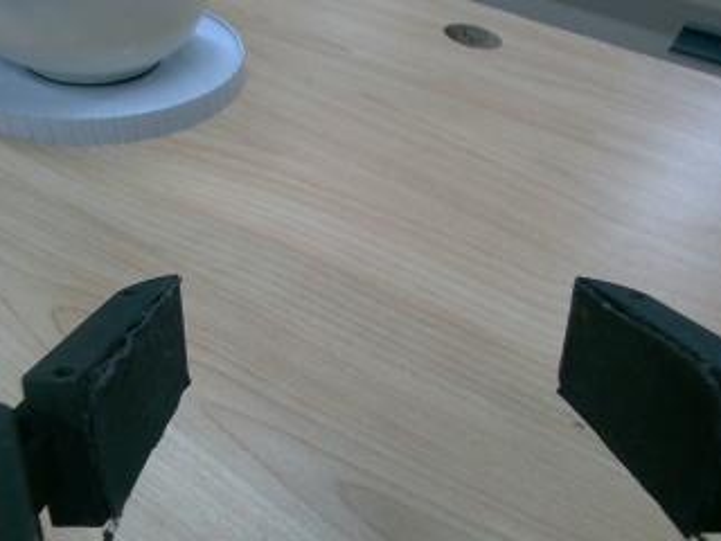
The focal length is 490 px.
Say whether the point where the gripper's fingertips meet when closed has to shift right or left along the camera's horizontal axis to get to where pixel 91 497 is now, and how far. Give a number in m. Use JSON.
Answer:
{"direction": "left", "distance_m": 0.038}

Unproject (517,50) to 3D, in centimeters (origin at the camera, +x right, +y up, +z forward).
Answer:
(12.6, 17.7, 40.2)

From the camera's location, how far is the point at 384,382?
0.17 metres

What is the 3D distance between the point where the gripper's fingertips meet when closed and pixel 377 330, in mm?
76

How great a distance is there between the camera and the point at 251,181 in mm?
236

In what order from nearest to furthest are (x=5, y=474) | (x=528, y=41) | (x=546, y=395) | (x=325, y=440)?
(x=5, y=474), (x=325, y=440), (x=546, y=395), (x=528, y=41)

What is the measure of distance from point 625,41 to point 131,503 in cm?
142.6

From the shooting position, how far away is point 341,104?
30.0cm

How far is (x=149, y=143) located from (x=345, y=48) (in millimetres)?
177

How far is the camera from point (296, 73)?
0.32m

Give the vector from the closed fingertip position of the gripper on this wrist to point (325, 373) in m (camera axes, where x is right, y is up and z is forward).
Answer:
(-0.014, -0.029, 0.058)

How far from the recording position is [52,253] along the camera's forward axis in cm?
18.6

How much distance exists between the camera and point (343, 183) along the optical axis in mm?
246

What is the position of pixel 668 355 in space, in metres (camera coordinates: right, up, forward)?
(0.043, -0.012, 0.072)

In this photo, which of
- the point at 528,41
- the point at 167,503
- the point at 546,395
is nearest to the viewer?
the point at 167,503

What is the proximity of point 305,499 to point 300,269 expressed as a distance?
0.09m

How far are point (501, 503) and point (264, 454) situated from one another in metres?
0.07

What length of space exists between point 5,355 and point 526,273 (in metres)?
0.20

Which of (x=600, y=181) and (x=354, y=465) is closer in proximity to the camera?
(x=354, y=465)

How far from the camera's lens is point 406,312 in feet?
0.64

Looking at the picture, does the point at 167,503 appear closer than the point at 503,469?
Yes

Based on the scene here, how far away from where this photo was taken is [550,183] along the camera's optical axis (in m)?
0.28

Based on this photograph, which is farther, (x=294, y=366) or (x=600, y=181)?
(x=600, y=181)

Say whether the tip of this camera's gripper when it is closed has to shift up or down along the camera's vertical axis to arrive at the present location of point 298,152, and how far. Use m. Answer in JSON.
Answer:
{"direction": "up", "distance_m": 0.069}

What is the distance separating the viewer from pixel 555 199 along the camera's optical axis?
266 mm

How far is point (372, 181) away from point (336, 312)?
0.288 ft

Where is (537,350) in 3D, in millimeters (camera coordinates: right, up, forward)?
(68, -31, 194)
